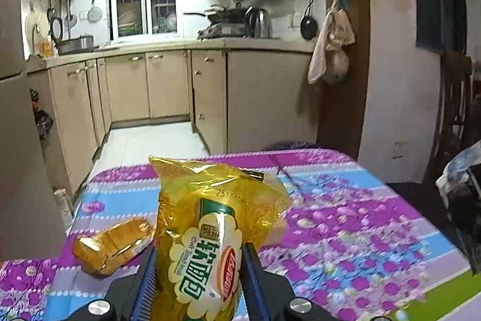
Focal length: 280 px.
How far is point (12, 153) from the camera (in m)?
0.651
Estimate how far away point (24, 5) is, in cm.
157.8
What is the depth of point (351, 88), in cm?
108.9
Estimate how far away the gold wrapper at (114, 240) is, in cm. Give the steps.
True span ≈ 5.2 cm
Opposite edges: (110, 226), (124, 266)
Span in the image = √((124 - 110)² + (266 - 226)²) = 42 px
Depth = focal length × true span / span in the image = 280 × 5.2 / 42 = 34.7 cm
